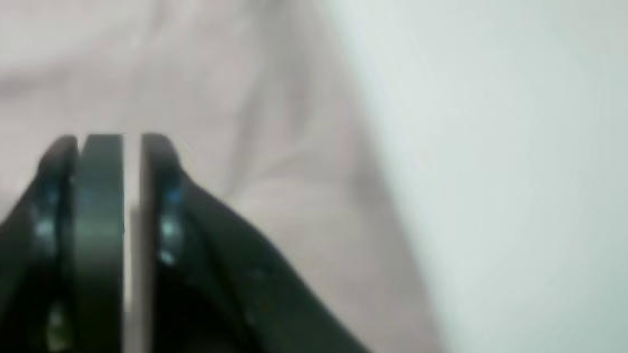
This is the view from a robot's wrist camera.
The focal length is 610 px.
How far into the scene is the spot at pixel (527, 133), counting from the camera?
Answer:
18.7 centimeters.
How distant is the spot at pixel (591, 245) from the spot at pixel (109, 265)?
Answer:
approx 14.4 centimeters
The spot at pixel (109, 265) — depth?
Answer:
It's about 8.7 centimeters away.
Judging by depth only, is the spot at pixel (166, 39) nearer to the viewer than the spot at pixel (83, 229)? Yes or no?
Answer:
No
Depth-wise, how much farther is the spot at pixel (503, 80) than the spot at pixel (21, 244)?
Answer:
It's 10.7 centimeters deeper.
From where this photo was taken, how far away is the spot at pixel (591, 245)?
Answer:
That's 18.7 centimeters.
What's the 3D distance the spot at pixel (503, 80) to the spot at pixel (83, 229)?
Answer:
Just about 13.5 centimeters.
